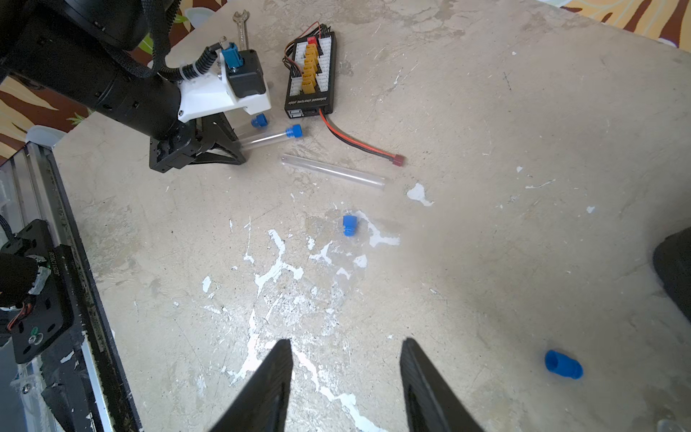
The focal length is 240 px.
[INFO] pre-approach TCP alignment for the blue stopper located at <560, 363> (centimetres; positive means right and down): +17, +10
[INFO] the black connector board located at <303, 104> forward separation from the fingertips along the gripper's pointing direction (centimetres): 31
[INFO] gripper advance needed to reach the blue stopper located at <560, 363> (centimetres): 6
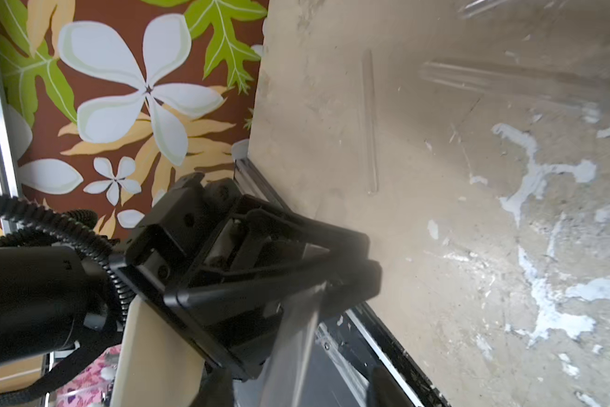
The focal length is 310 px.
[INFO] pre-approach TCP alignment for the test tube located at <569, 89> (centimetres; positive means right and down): +18, -6
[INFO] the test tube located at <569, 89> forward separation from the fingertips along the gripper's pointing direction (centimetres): 15
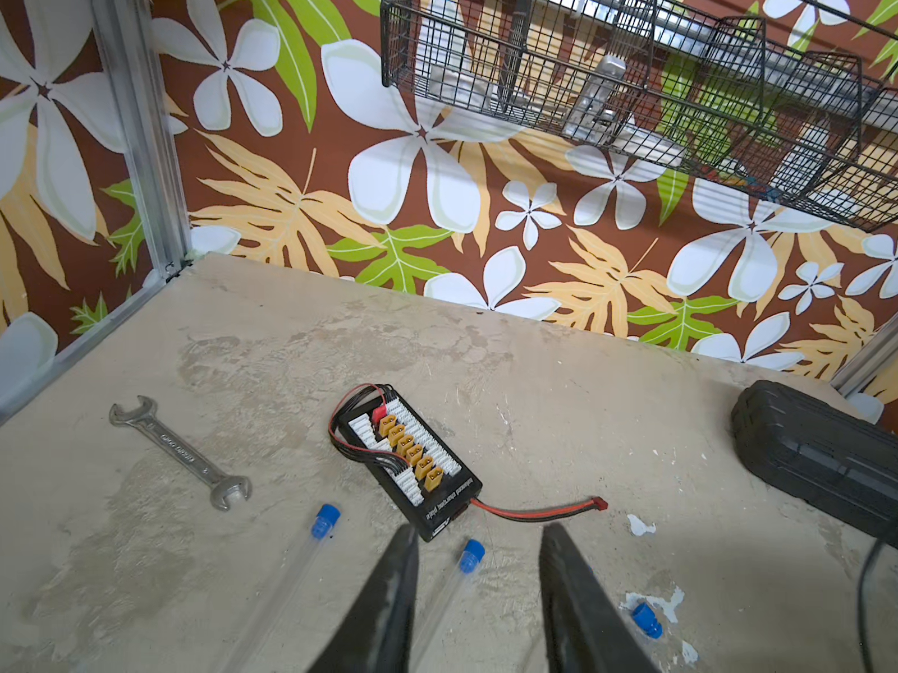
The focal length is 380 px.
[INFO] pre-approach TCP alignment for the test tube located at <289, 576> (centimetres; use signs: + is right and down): -14, +18
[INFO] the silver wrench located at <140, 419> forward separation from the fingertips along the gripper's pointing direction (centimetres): 20
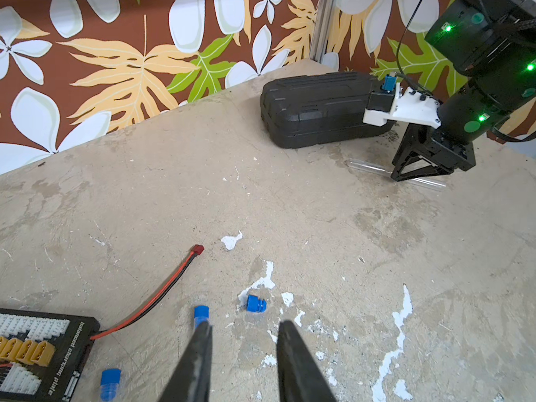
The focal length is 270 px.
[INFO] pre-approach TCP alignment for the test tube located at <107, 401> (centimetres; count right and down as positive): -12, +17
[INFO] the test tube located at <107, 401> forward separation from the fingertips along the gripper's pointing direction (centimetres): 7
